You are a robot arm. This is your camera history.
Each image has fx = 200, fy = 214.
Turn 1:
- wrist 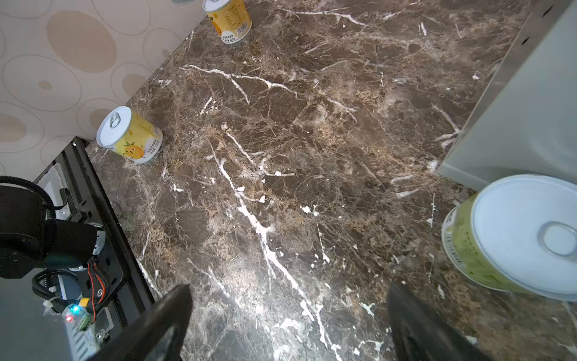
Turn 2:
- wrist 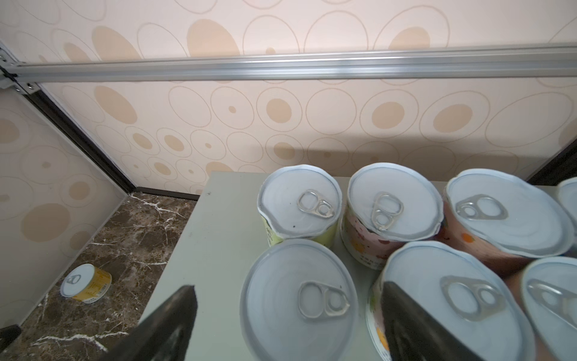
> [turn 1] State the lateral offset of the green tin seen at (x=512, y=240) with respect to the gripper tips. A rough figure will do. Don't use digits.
fifteen centimetres right
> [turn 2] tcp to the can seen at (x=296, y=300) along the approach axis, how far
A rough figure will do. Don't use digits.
two centimetres
